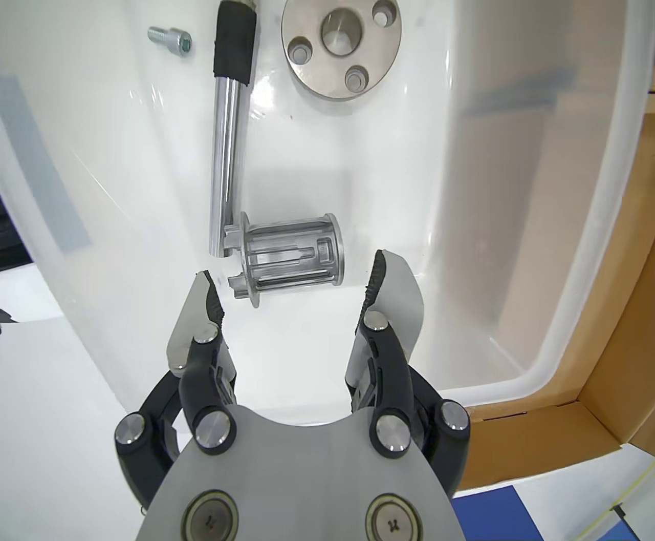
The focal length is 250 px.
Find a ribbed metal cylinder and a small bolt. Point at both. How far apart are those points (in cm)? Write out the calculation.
Ribbed metal cylinder: pixel (289, 257), depth ≈ 13.8 cm
Small bolt: pixel (170, 41), depth ≈ 12.2 cm
Offset in the image plane ≈ 13.0 cm
Depth offset = 13.8 - 12.2 = 1.6 cm
Distance = sqrt(offset in the image plane^2 + depth offset^2) = sqrt(13.0^2 + 1.6^2) = 13.1 cm
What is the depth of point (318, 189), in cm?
16.4
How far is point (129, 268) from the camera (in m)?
0.181
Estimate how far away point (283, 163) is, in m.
0.156
